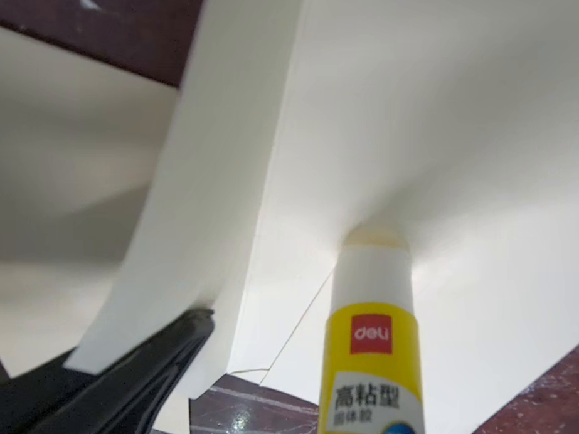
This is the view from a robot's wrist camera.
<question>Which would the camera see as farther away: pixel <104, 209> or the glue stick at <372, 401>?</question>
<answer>It would be pixel <104, 209>.</answer>
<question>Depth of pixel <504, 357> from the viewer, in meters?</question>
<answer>That's 0.141 metres.</answer>
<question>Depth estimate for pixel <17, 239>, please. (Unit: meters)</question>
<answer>I'd say 0.177 metres.</answer>
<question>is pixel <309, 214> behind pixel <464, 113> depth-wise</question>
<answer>yes</answer>
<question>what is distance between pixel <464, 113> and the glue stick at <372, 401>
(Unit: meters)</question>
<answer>Estimated: 0.064 metres.</answer>
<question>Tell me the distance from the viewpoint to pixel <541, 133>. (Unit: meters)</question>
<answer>Its depth is about 0.090 metres.</answer>
